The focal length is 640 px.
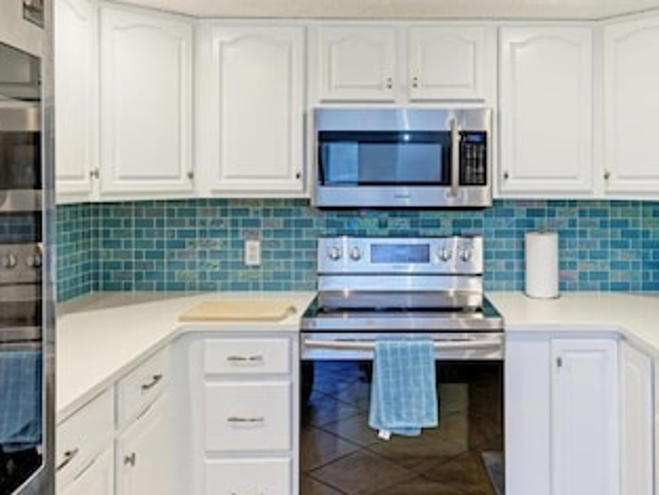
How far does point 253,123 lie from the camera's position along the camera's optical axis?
2697 millimetres

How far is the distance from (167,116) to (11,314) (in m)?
1.76

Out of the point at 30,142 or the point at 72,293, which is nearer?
the point at 30,142

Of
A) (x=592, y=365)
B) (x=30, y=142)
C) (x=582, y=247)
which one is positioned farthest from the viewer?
(x=582, y=247)

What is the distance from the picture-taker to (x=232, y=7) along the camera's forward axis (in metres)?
2.49

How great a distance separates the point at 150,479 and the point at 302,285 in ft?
3.46

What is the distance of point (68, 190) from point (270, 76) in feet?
3.00

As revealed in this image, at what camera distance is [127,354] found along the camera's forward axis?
82.4 inches

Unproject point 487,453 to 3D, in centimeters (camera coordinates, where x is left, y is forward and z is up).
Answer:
(-59, 243, -75)

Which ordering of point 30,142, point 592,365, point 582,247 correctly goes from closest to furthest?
1. point 30,142
2. point 592,365
3. point 582,247

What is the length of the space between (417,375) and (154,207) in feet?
4.87

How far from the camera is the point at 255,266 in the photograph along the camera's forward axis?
307 centimetres

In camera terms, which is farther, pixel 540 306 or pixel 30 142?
pixel 540 306

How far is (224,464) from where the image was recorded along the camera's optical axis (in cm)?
256

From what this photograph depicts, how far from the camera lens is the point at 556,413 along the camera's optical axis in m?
2.42

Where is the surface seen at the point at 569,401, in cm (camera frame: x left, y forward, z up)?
(-91, 241, -57)

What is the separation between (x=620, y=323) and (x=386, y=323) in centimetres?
87

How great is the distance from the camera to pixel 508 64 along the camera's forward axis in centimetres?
259

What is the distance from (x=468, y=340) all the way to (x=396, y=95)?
104 centimetres

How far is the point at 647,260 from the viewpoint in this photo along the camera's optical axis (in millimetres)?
2885

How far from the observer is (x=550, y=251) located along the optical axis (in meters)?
2.73

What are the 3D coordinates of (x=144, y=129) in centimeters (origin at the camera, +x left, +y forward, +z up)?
(73, 259, 48)

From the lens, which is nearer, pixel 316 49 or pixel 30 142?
pixel 30 142
